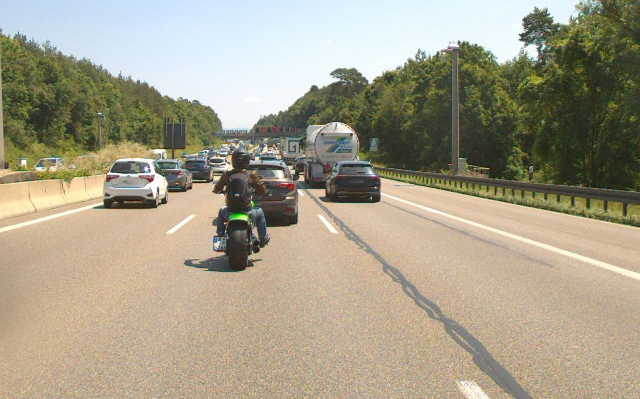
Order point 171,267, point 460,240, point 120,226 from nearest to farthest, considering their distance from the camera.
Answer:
point 171,267, point 460,240, point 120,226

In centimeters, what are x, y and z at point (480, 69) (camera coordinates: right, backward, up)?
(1509, -7914, 1167)

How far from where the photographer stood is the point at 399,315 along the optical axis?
8.44 m

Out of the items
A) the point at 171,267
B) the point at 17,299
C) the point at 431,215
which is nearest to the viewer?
the point at 17,299

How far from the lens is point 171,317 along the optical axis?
8.14 meters

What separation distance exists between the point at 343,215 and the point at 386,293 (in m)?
13.7

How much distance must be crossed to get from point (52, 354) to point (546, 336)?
421cm

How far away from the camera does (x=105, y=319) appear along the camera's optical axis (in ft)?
25.8

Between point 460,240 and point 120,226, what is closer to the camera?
point 460,240

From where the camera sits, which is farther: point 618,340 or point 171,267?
point 171,267

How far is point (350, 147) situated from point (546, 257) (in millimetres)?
30541

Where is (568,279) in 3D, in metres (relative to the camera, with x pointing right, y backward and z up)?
(3.21, -11.05, -0.98)

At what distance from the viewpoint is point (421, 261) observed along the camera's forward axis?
1295cm

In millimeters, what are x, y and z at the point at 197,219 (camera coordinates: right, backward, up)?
(-3103, -21125, -484)

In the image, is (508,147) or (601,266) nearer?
(601,266)

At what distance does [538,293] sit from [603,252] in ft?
16.9

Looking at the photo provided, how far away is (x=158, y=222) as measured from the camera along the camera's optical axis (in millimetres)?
20045

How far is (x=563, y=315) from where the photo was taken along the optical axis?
338 inches

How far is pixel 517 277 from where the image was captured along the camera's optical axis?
444 inches

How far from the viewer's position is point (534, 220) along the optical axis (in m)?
22.1

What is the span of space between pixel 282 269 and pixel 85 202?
62.5 ft

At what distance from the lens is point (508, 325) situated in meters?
7.96

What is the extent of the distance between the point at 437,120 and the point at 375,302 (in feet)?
235
